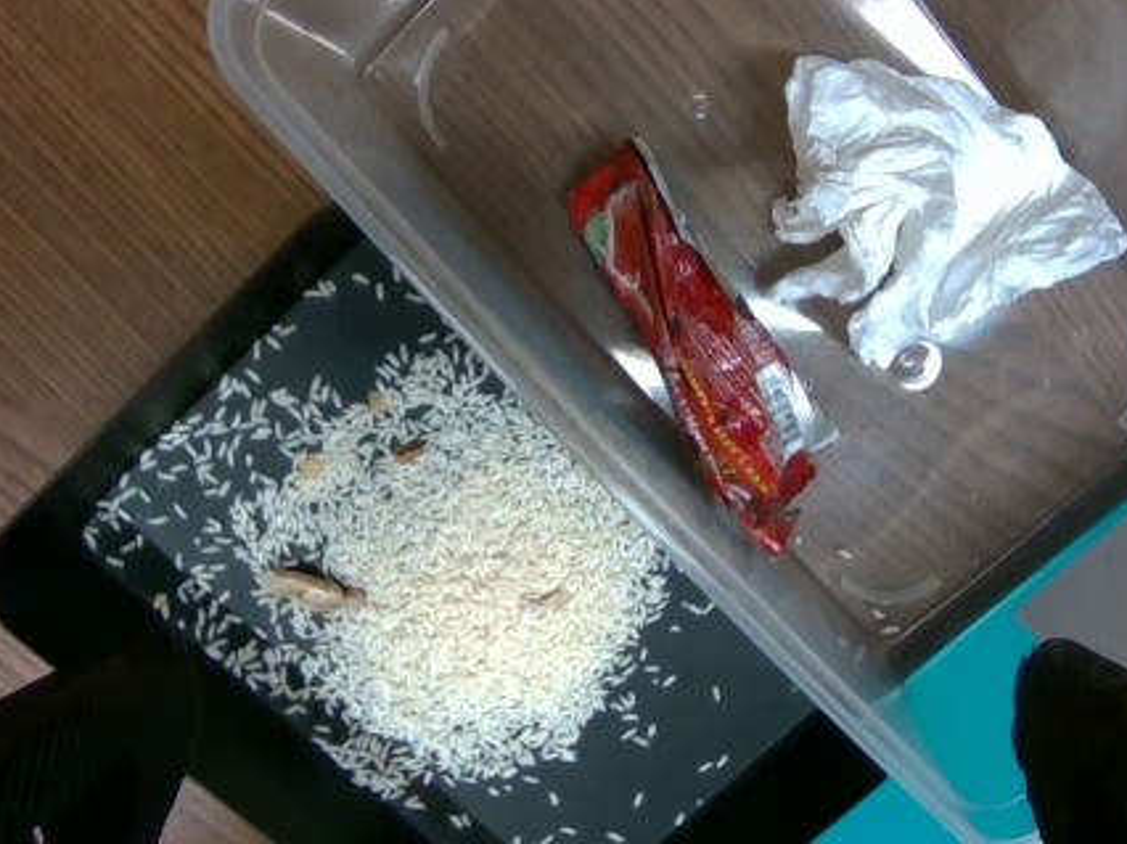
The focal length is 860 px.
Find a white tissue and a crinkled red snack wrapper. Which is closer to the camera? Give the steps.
White tissue: at (953, 197), depth ≈ 24.6 cm
Crinkled red snack wrapper: at (752, 422), depth ≈ 29.1 cm
Compare the depths: 24.6 < 29.1
Answer: white tissue
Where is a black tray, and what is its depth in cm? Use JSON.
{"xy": [70, 593], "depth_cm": 29.6}
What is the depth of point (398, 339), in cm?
30.1
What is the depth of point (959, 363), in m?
0.317
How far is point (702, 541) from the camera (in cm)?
23.3
